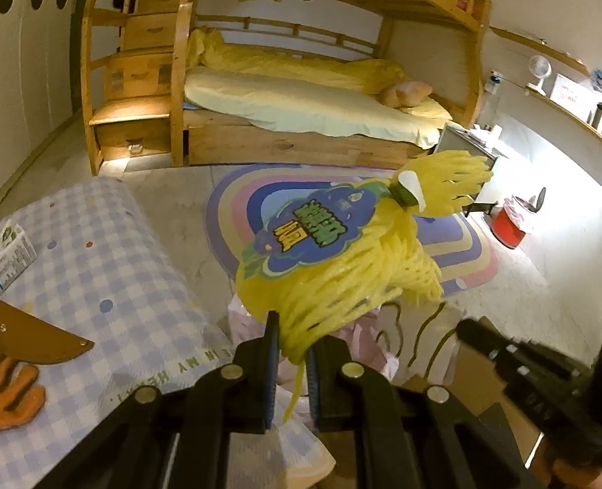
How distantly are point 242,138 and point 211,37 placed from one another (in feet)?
3.689

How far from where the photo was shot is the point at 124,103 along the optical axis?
1.073 metres

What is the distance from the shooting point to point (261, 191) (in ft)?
3.816

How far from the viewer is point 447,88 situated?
5.669 ft

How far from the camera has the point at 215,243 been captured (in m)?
0.886

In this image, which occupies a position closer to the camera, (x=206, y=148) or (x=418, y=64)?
(x=206, y=148)

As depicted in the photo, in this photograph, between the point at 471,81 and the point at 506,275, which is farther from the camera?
the point at 471,81

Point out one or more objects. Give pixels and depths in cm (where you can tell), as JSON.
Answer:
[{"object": "red bin", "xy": [510, 229], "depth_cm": 129.5}, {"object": "yellow mesh net bag", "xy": [349, 264]}, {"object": "checkered cloth", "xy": [112, 264], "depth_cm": 23.7}, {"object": "pink-lined trash bin", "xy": [246, 324], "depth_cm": 38.1}]

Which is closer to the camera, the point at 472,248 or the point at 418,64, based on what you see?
the point at 472,248

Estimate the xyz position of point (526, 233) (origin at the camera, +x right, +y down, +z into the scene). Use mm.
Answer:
(1362, -78, 1243)

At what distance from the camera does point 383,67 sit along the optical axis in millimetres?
2198

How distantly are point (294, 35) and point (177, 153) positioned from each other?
1830 mm

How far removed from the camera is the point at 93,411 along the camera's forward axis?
0.132 m

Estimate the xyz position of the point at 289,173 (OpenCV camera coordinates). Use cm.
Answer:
(-5.5, -35.3, 132.8)

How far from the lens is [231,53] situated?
168.9 cm

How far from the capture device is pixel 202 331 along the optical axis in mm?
224

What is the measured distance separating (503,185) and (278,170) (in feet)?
4.620

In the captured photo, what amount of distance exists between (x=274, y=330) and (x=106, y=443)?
64 mm
